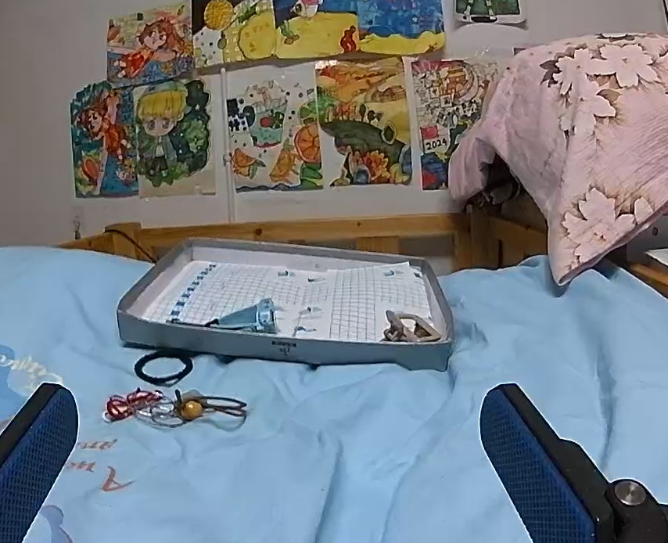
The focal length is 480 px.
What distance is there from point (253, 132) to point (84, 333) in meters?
0.988

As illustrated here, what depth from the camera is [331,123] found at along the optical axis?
1318 millimetres

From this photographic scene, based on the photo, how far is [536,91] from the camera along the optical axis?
2.191 ft

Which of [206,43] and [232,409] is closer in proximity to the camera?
[232,409]

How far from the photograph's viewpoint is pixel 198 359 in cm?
47.0

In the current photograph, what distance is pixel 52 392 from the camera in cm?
9.0

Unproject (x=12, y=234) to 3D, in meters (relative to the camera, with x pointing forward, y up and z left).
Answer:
(1.467, 0.127, 1.163)

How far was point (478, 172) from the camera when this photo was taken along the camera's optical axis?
104.3 cm

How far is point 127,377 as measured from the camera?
42.4 centimetres

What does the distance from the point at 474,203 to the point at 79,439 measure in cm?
109.3

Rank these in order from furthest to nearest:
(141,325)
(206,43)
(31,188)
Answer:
(31,188) → (206,43) → (141,325)

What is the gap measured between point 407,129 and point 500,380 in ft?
3.495

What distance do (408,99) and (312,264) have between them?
80.4 cm

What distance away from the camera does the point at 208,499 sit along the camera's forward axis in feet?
0.865

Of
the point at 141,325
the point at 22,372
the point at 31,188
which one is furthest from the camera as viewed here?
the point at 31,188

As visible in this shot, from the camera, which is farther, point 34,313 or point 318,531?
point 34,313

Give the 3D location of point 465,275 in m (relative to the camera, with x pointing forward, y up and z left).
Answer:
(0.632, -0.006, -0.177)

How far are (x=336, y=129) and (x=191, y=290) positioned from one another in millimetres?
873

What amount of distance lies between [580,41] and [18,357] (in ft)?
2.946

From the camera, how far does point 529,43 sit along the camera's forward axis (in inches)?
48.25

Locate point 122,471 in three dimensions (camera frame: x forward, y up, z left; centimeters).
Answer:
(27.5, -13.3, 13.5)

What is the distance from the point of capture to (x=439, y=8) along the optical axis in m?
1.226

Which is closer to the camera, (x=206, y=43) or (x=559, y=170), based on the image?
(x=559, y=170)
